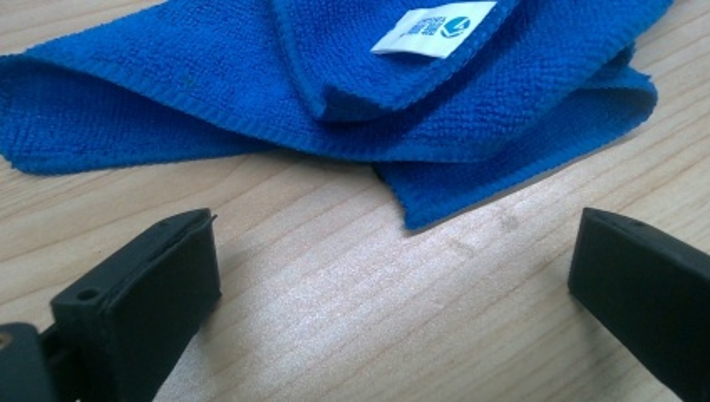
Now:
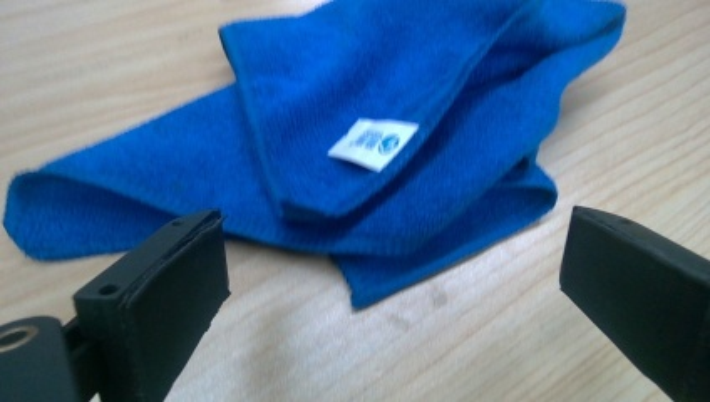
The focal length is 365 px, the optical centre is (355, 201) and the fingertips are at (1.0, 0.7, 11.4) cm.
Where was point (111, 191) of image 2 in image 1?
[108, 83]
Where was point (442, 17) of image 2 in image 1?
out of view
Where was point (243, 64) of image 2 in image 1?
out of view
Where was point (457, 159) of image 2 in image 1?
[547, 44]
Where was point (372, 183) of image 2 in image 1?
[438, 71]
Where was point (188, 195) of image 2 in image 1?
[203, 93]
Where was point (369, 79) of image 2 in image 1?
out of view
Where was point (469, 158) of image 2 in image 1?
[564, 41]
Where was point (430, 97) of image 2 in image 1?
out of view
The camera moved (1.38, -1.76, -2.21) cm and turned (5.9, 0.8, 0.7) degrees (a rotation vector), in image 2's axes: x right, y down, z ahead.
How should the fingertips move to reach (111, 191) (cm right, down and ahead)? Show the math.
Same point in image 1: (108, 83)
Lens distortion: small
Without the rotation = (108, 83) rotated by (-5.9, -0.8, -0.7) degrees = (106, 125)
Parallax in y = 125 - 191 = -66 px
Pixels from centre = 125 - 201 = -76 px
Depth = (focal length * move down - pixels from centre * move ahead) / parallax = (365 * (-1.76) - (-76) * (-2.21)) / (-66) = (-642.4 - 167.96) / (-66) = -810.36 / (-66) = 12.3 cm
Right of the camera = (x - centre x) * depth / focal length = (111 - 355) * 12.3 / 365 = -8.2 cm
Down from the camera = (y - centre y) * depth / focal length = (191 - 201) * 12.3 / 365 = -0.3 cm
Offset = (right, down, depth) - fingertips = (-8.2, -0.3, 12.3) - (1.0, 0.7, 11.4) = (-9.2, -1.0, 0.9) cm
Between the fingers? no
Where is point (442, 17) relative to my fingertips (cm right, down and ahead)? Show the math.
Same point in image 1: out of view, so can't triangulate
Estimated depth: about 16.3 cm
Right of the camera = (x - centre x) * depth / focal length = (442 - 355) * 16.3 / 365 = 3.9 cm
Down from the camera = (y - centre y) * depth / focal length = (17 - 201) * 16.3 / 365 = -8.2 cm
Offset = (right, down, depth) - fingertips = (3.9, -8.2, 16.3) - (1.0, 0.7, 11.4) = (2.9, -8.9, 4.9) cm
Between the fingers? no
